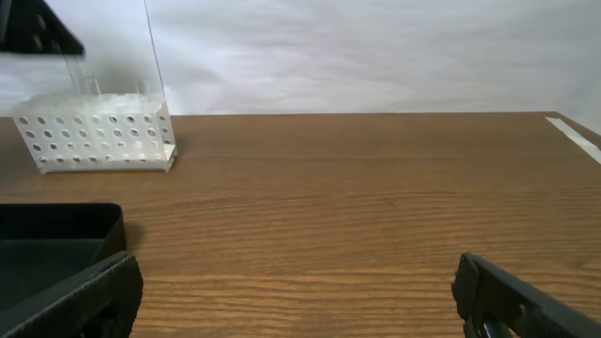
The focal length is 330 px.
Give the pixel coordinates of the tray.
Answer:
(49, 244)

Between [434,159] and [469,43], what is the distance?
24.3 centimetres

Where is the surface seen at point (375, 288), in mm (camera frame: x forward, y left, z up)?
(294, -68, -109)

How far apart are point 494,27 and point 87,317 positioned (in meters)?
0.680

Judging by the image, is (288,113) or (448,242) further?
(288,113)

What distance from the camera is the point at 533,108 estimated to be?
651mm

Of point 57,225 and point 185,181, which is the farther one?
point 185,181

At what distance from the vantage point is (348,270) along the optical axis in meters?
0.311

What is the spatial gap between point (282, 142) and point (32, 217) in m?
0.330

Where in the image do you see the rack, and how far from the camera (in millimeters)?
(93, 135), 422 millimeters

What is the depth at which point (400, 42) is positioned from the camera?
0.566 meters

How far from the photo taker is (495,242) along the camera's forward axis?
1.138 ft

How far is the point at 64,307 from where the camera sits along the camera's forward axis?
2.70 inches

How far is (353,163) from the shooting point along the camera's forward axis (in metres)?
0.477

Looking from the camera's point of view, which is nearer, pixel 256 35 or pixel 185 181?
pixel 185 181

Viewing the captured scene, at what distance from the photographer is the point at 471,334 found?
0.087 meters

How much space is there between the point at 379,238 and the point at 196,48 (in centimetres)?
43.8

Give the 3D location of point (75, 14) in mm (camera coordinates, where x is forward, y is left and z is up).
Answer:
(516, 360, 248)

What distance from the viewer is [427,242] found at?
345 millimetres
